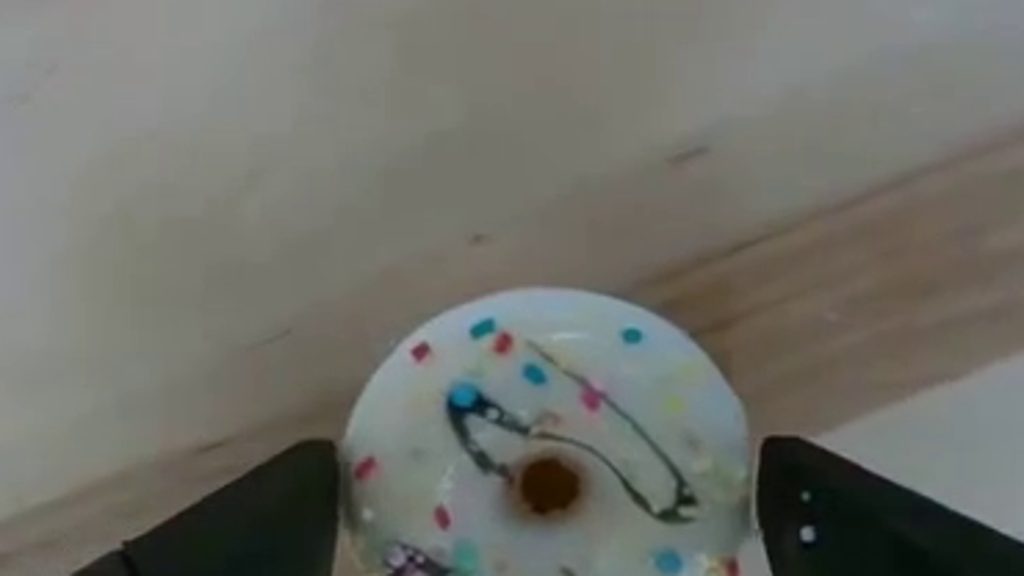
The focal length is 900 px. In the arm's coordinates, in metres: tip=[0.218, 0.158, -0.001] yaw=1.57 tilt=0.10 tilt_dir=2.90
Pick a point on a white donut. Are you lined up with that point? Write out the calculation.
White donut: at (546, 486)
Where the gripper would land: (556, 484)
Gap right in the picture: about -0.002 m
Gap up in the picture: about 0.003 m
Picture right, in the arm's axes = (cos(yaw), sin(yaw)) = (cos(1.57), sin(1.57)) = (0.001, 1.000)
Picture up, in the arm's axes = (-sin(yaw), cos(yaw)) = (-1.000, 0.001)
Move = gap right * picture right + gap up * picture up = -0.002 * (0.001, 1.000) + 0.003 * (-1.000, 0.001) = (-0.003, -0.002) m
New position = tip + move = (0.218, 0.158) + (-0.003, -0.002) = (0.215, 0.156) m
Distance to move = sqrt((-0.003)^2 + (-0.002)^2) = 0.004 m
Lined up (within 0.02 m)? 0.004 < 0.02, so yes
